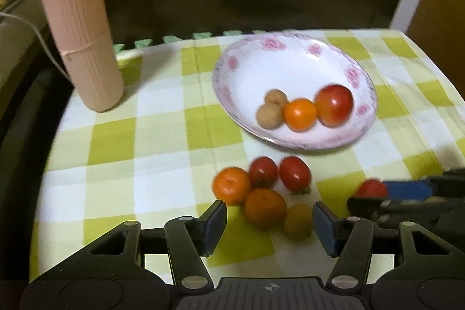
the small brown round fruit at (268, 115) distance from the plate at (297, 64) (millimeters): 115
the small brown round fruit at (268, 115) physical width (millimeters): 25
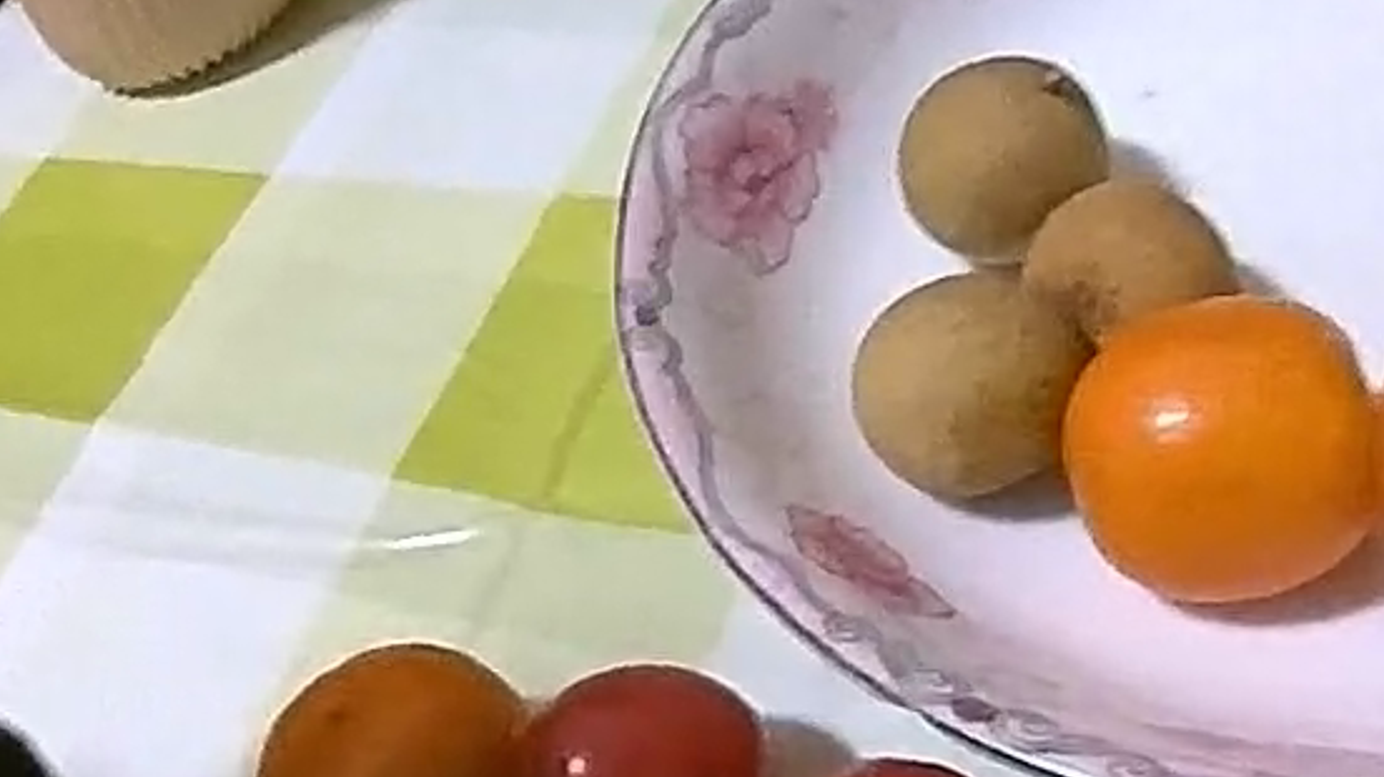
the orange at (1217, 439) physical width (millimeters): 32
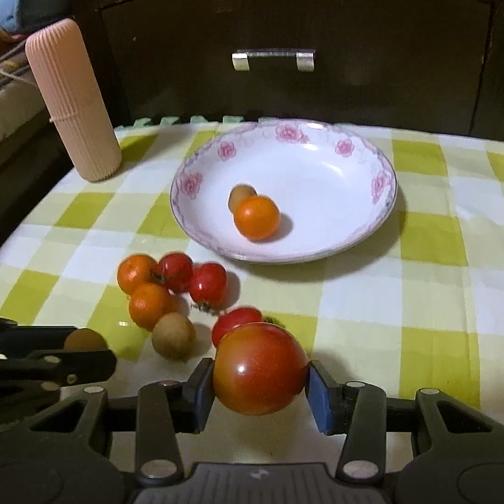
the tomato at (260, 372) physical width (millimeters): 36
